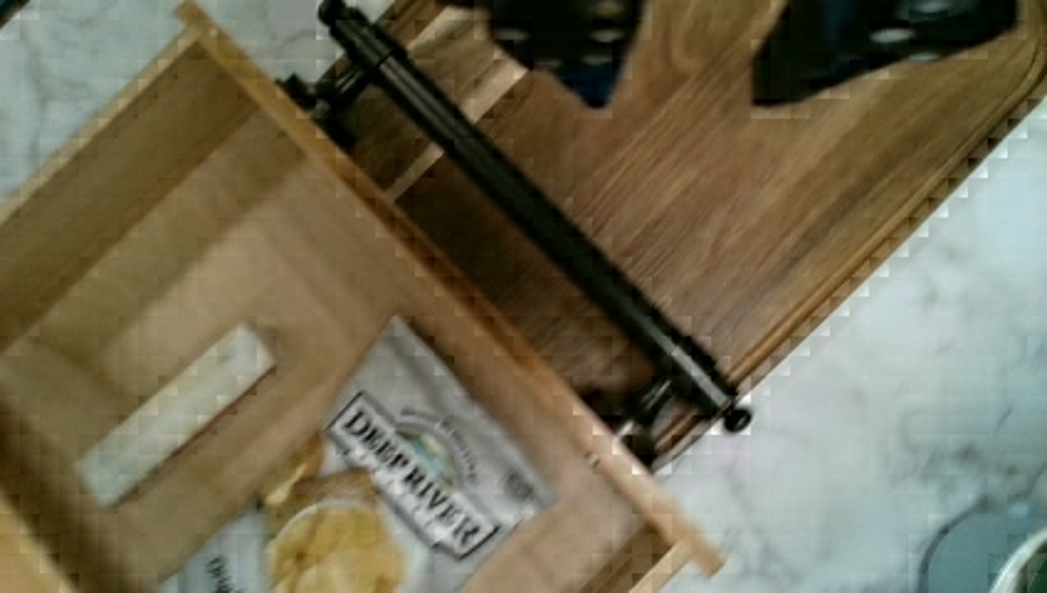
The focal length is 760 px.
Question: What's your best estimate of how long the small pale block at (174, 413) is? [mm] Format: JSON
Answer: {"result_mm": 119}

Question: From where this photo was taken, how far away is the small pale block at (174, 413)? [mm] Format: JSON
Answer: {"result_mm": 399}

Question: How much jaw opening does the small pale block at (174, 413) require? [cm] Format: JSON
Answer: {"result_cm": 3.1}

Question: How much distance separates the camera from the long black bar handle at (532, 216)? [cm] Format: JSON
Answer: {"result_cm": 37.6}

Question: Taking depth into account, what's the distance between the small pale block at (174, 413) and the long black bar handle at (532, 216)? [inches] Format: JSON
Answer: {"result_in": 8.4}

